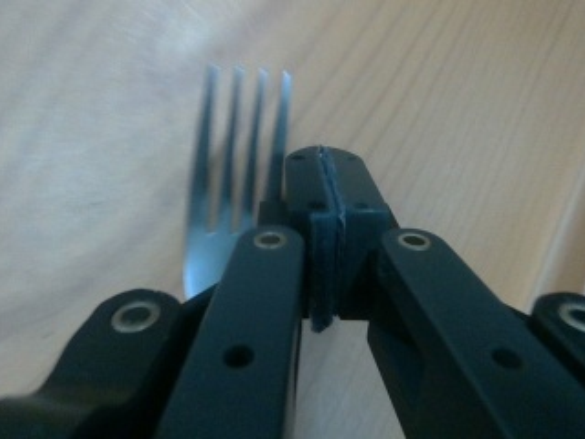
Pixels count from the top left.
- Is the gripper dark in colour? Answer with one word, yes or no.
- Yes
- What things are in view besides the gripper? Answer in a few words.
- A fork and a wooden surface.
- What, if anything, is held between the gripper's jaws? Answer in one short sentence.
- Nothing can be seen held between the gripper's jaws.
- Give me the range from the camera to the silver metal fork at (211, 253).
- About 102 mm.
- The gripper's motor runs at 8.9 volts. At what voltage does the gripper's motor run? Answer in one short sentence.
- The gripper's motor runs at 8.9 volts.
